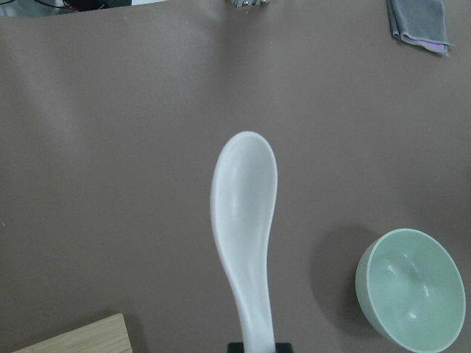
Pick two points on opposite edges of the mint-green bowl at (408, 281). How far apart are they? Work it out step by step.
Actual span ~ 13.5 cm
Opposite edges: (368, 247), (457, 336)
Apparent span = sqrt((457 - 368)**2 + (336 - 247)**2) = 126 px
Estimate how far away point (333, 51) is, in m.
0.557
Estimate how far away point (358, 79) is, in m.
0.551
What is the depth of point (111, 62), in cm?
43.7
